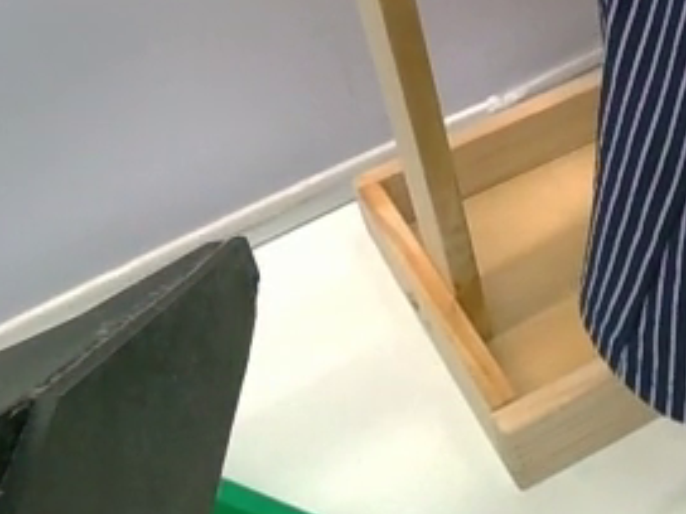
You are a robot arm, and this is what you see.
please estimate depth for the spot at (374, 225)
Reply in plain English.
64.6 centimeters or so.
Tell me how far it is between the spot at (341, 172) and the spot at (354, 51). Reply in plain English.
I'd say 9.4 centimeters.
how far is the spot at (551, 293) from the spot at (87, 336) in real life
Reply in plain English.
They're about 51.7 centimeters apart.
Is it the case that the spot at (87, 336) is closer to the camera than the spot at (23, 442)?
no
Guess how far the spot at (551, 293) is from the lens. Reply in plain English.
The spot at (551, 293) sits about 60.4 centimeters away.
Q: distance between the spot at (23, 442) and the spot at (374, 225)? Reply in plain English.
Roughly 55.8 centimeters.
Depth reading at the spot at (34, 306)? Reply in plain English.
I'd say 74.4 centimeters.
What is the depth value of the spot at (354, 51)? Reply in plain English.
About 71.5 centimeters.
